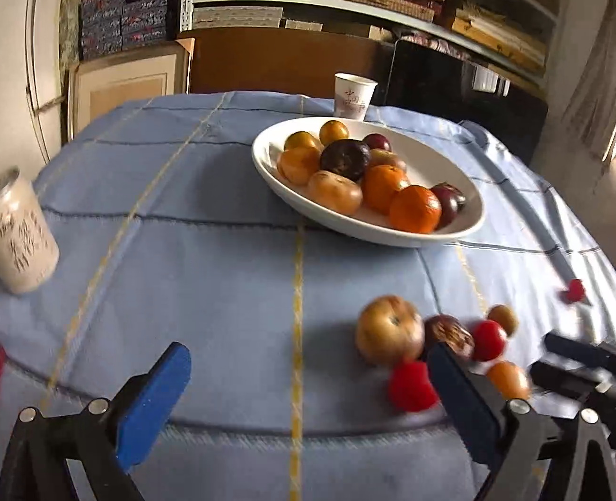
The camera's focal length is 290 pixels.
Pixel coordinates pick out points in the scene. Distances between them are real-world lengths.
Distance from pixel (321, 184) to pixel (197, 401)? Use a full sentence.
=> Measured in 3D, the distance from pixel (197, 401) to pixel (321, 184) is 0.179 metres.
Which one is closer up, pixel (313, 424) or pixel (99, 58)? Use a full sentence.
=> Pixel (313, 424) and pixel (99, 58) differ in depth, and the closer of them is pixel (313, 424).
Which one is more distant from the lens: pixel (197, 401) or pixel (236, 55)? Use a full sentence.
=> From the camera's viewpoint, the farther of pixel (197, 401) and pixel (236, 55) is pixel (236, 55).
